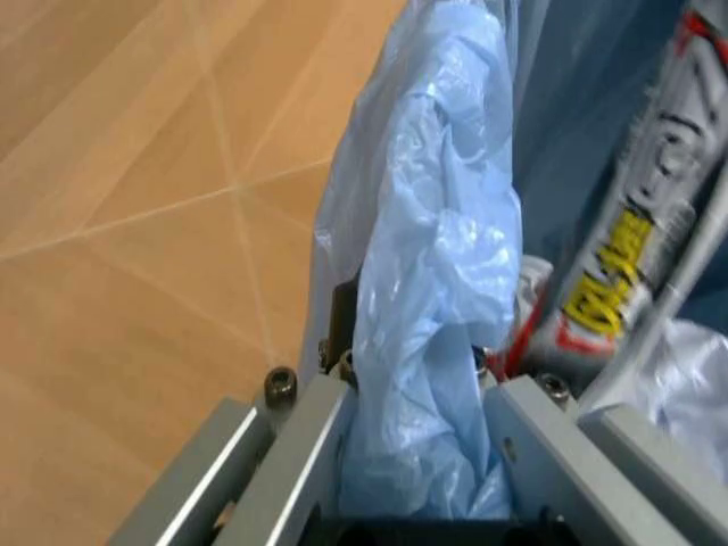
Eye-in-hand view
Query: How far is the surface at (251,264) from where the picture was taken?
(a) 51.1 centimetres
(b) 23.5 centimetres
Result: (a)
Query: Under 20 centimetres from the camera, the surface at (142,425)?
(a) Yes
(b) No
Result: (b)
Query: Give me the direct distance from the surface at (149,360) to the surface at (190,71).
(a) 65.4 centimetres
(b) 38.6 centimetres
Result: (b)
Query: What distance is the surface at (149,360) from the camera at?
(a) 15.0 centimetres
(b) 44.9 centimetres
(c) 26.0 centimetres
(d) 8.7 centimetres
Result: (b)
